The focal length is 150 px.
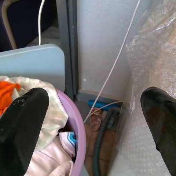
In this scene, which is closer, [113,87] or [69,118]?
[69,118]

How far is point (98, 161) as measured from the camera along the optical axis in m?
0.81

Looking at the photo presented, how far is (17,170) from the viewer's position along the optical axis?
64mm

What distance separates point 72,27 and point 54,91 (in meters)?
0.50

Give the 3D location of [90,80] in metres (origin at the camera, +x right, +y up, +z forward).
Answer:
(0.014, 0.046, 0.960)

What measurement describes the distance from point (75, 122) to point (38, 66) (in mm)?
208

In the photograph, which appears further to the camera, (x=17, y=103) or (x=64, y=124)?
(x=64, y=124)

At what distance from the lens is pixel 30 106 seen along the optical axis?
0.07 metres

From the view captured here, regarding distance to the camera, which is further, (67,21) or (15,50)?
(67,21)

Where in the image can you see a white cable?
[111,69]

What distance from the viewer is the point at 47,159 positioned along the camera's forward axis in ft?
0.93

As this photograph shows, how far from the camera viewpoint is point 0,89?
31.1 cm

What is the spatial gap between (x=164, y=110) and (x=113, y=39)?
727mm

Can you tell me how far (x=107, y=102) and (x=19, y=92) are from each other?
29.38 inches

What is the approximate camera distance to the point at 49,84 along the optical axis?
0.36 meters

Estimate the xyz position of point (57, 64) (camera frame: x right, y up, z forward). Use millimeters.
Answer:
(-92, 69, 440)

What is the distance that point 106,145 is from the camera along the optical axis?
0.87 metres

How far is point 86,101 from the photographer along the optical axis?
1051 millimetres
